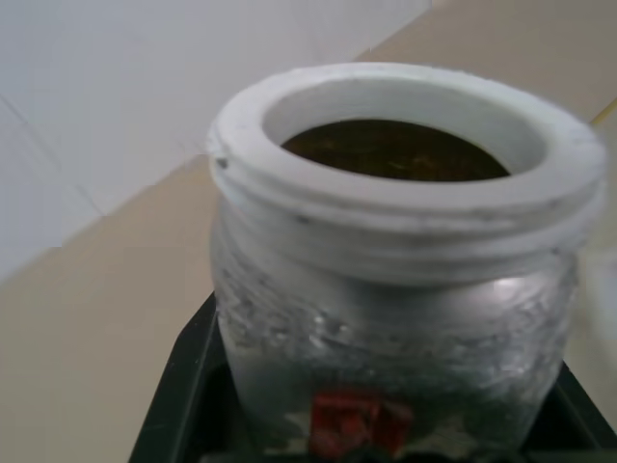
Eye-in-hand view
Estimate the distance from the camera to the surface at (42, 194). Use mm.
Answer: 459
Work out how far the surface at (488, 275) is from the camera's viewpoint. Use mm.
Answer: 64
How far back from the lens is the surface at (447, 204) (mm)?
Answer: 63
